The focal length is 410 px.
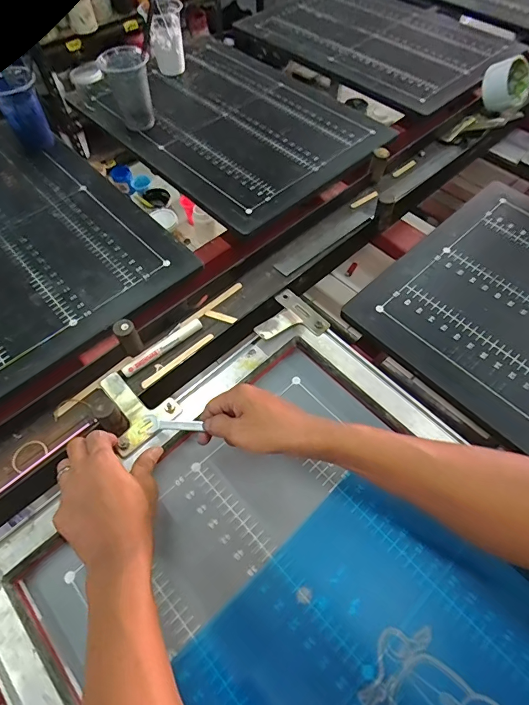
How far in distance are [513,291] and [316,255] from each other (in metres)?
0.29

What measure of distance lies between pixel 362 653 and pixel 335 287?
150.2 cm

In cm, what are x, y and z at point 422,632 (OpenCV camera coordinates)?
(14.7, 26.0, 38.3)

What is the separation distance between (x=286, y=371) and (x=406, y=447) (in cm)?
21.2

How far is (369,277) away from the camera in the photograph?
5.932 ft

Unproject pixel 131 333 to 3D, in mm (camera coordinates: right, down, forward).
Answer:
(-165, -24, 513)

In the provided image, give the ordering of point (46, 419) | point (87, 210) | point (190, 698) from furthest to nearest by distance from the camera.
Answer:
1. point (87, 210)
2. point (46, 419)
3. point (190, 698)

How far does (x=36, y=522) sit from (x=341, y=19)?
1.33 metres

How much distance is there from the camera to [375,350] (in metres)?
0.57

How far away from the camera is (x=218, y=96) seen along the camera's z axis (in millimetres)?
901

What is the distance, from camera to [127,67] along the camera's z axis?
738 mm

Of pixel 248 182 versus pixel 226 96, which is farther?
pixel 226 96

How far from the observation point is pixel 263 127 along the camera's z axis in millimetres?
821

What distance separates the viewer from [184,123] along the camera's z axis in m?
0.85

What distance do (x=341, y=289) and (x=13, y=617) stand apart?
5.130 feet

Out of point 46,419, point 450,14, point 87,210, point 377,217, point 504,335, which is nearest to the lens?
point 46,419

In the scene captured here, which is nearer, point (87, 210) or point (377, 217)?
point (377, 217)

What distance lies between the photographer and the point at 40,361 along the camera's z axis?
545 millimetres

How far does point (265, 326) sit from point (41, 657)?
1.266 ft

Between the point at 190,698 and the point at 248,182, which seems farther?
the point at 248,182

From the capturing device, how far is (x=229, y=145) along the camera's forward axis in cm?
79.5

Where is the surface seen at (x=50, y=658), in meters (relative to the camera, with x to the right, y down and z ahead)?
(-0.190, 0.272, 0.367)

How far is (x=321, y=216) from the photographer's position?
2.118ft
